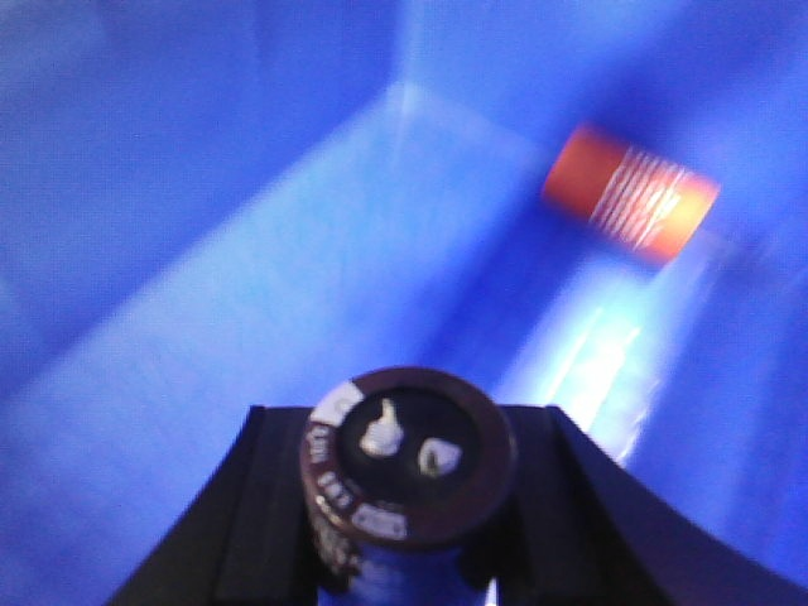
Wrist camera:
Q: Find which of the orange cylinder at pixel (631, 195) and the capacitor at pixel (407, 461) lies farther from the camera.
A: the orange cylinder
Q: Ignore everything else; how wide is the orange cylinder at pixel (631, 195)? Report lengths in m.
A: 0.051 m
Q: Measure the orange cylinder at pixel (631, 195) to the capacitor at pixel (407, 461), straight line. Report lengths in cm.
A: 29.3 cm
